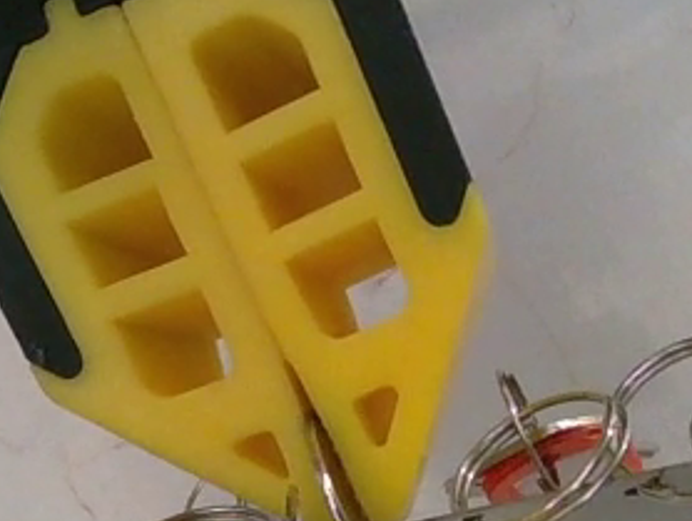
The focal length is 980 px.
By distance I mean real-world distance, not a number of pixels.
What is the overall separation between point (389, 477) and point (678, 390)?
0.14 m

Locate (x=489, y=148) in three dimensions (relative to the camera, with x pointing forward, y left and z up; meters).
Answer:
(0.272, -0.039, 0.031)

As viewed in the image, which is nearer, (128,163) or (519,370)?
(128,163)

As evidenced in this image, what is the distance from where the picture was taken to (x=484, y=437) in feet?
0.74

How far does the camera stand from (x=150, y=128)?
102 millimetres

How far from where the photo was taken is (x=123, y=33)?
100 millimetres

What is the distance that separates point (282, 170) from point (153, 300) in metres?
0.02

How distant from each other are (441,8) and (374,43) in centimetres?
20.4

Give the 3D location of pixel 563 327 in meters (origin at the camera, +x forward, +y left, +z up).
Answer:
(0.247, -0.054, -0.016)

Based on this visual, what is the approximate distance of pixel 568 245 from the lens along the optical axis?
0.25m

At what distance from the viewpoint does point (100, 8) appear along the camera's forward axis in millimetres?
100

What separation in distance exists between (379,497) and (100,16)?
59mm

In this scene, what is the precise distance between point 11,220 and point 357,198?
0.04 meters

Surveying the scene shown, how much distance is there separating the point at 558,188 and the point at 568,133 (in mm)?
16

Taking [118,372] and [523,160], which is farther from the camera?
[523,160]

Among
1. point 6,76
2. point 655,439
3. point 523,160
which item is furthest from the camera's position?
point 523,160

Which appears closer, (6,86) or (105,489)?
(6,86)

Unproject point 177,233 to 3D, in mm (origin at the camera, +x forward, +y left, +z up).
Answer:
(111, 19, 3)

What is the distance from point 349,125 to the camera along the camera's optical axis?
100mm

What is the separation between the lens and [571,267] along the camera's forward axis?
25.2 cm

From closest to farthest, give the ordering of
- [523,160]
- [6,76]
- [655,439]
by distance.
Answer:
[6,76] → [655,439] → [523,160]

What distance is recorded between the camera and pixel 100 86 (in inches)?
4.04

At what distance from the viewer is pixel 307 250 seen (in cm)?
10.3
